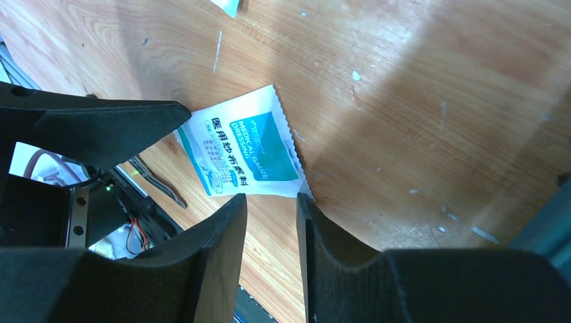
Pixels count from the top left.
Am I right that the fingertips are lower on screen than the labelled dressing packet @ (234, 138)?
yes
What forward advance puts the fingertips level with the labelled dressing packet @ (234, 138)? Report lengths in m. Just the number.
0.030
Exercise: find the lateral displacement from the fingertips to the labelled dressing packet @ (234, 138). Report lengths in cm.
left 2.0
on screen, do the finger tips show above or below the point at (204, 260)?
above
